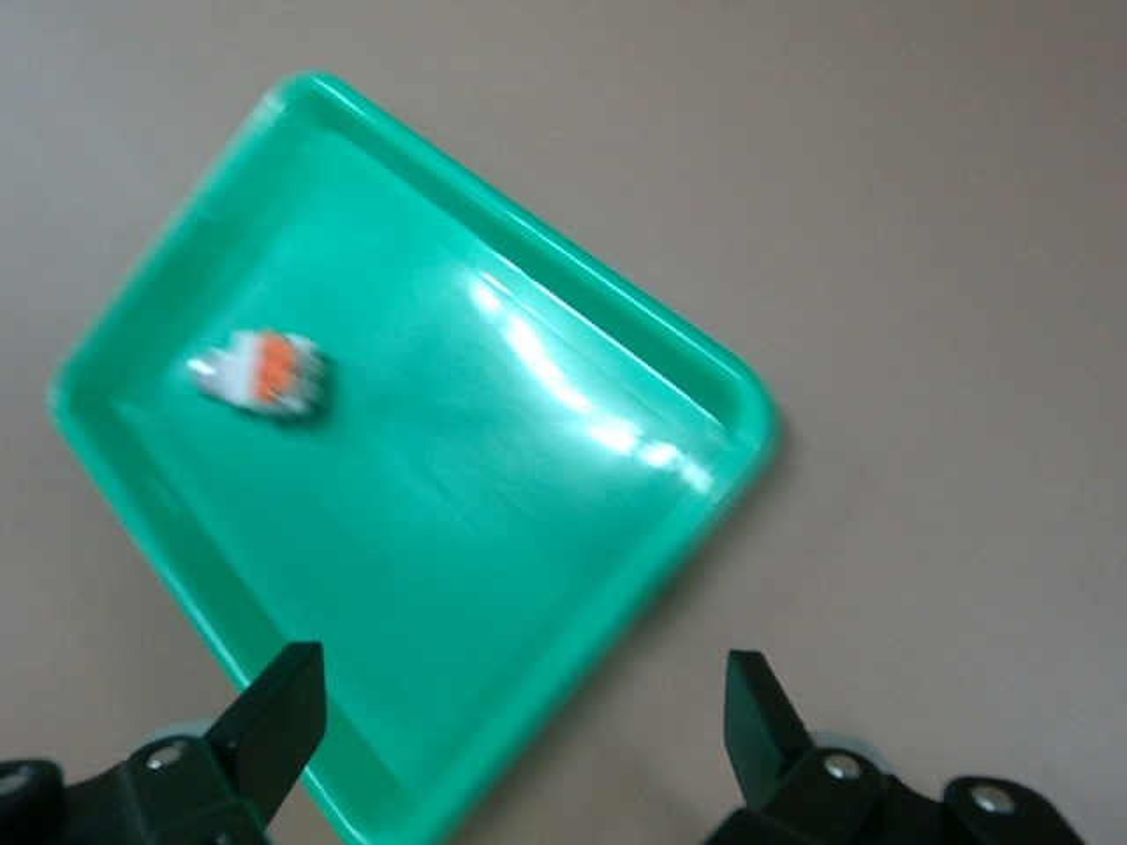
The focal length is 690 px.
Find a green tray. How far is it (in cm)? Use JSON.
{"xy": [705, 363], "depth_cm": 27.4}
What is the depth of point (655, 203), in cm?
31.9
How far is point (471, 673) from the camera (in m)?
0.299
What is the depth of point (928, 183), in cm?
28.1
